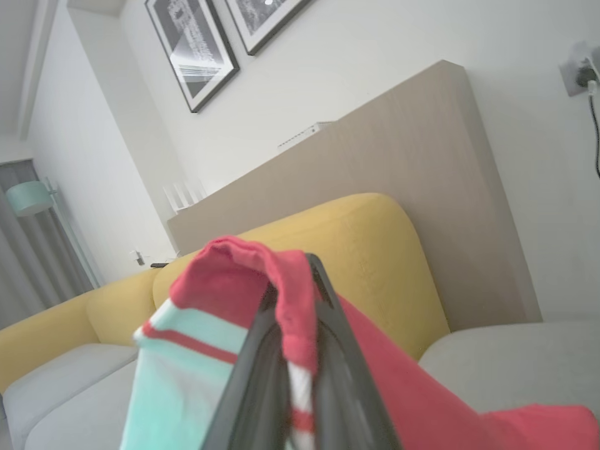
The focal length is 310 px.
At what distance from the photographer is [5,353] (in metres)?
1.862

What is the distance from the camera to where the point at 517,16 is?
0.797 metres

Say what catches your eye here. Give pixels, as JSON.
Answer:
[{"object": "garment", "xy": [410, 387]}]

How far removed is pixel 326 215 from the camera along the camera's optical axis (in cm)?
70.9

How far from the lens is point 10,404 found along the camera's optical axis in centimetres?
133.0

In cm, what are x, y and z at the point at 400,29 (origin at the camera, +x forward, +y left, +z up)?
(96.4, -31.2, 61.1)

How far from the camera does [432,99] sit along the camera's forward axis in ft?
2.414

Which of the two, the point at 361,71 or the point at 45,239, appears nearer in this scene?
the point at 361,71

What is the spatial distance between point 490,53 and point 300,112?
0.665 metres

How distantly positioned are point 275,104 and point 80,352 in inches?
70.85

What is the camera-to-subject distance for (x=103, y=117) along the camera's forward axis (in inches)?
66.25

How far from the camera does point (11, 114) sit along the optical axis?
2.461m

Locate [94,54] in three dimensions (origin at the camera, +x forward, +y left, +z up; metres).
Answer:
(1.621, 1.104, 0.919)

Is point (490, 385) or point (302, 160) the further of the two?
point (302, 160)

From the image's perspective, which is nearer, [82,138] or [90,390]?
[90,390]

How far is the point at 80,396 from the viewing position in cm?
102.0

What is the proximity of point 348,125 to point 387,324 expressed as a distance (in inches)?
21.78

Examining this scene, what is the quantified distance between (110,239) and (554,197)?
8.198 feet
